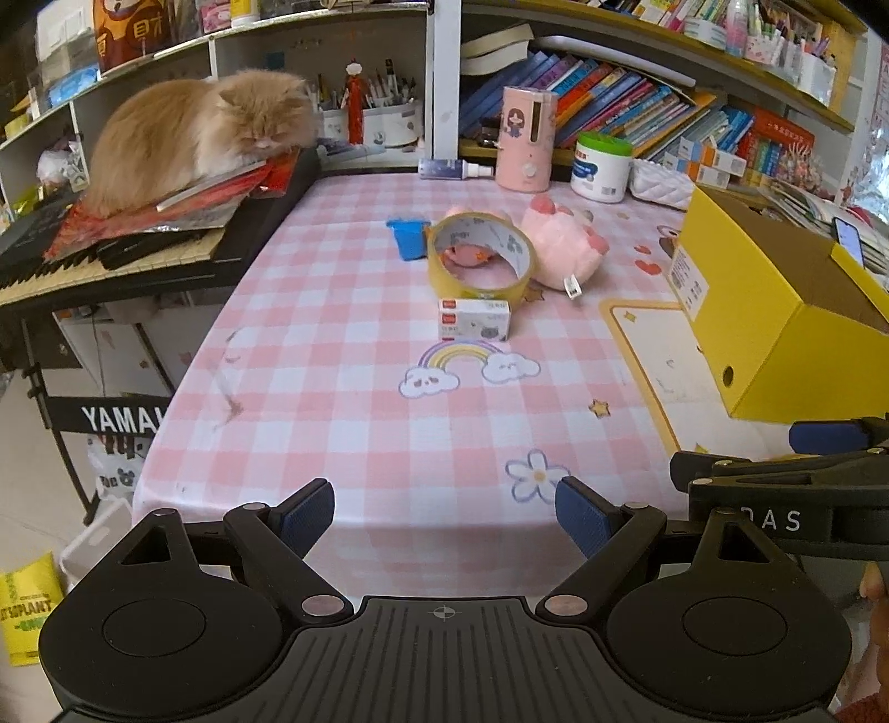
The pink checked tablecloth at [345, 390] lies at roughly 29.3 centimetres from the camera.
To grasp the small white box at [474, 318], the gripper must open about 3.1 centimetres.
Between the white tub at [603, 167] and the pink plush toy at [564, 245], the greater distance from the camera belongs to the white tub.
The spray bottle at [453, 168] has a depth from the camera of 59.4 centimetres.
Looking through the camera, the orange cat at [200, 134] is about 42.9 centimetres away.
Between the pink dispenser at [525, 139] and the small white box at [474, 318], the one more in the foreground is the small white box.
